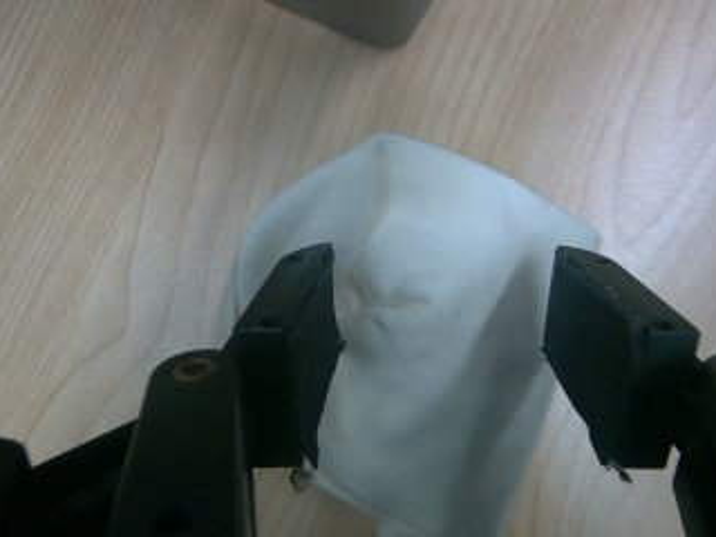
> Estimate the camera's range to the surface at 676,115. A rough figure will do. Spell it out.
Thirteen centimetres.
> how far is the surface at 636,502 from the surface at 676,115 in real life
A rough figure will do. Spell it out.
Eleven centimetres.
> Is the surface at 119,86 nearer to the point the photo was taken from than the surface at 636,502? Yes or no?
No.
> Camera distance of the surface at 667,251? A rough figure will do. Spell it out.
Thirteen centimetres.
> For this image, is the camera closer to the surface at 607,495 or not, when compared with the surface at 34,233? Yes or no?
Yes.
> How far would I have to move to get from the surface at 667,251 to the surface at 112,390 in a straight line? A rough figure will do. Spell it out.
Seventeen centimetres.
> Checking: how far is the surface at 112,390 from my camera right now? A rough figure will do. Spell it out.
Fifteen centimetres.
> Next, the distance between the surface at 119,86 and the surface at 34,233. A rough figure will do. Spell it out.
Five centimetres.
